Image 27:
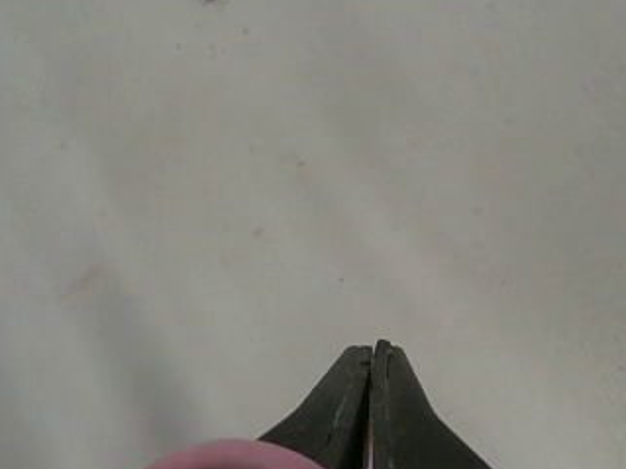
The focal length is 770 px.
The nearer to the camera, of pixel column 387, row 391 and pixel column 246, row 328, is pixel column 387, row 391.
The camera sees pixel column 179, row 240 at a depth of 17.8 inches.
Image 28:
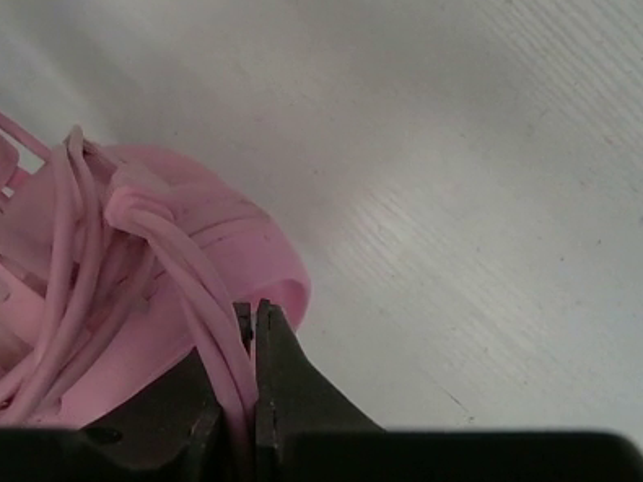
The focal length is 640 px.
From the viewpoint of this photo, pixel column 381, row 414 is 14.0 inches away.
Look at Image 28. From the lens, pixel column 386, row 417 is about 14.0 inches away.
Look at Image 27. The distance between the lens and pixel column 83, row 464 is 17.0 inches.
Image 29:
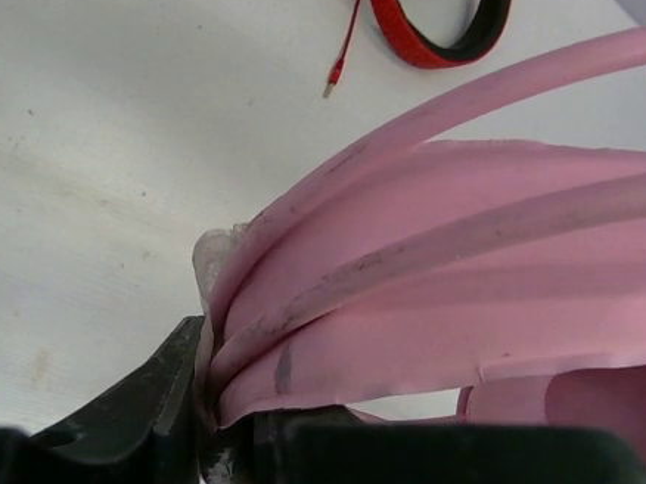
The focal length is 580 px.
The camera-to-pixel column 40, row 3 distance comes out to 15.0 inches.
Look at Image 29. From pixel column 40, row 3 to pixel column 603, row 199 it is 16.0 inches.
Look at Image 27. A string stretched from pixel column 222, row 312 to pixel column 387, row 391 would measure 12.8 inches.
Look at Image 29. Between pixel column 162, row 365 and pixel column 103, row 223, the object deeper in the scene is pixel column 103, row 223.
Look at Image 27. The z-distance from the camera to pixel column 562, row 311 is 14.7 inches.
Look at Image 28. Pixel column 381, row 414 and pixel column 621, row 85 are 8.0 inches apart.
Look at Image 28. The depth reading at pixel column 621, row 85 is 10.9 inches.
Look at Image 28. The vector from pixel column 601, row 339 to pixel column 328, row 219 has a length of 5.7 inches.
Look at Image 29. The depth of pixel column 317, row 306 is 3.6 inches.
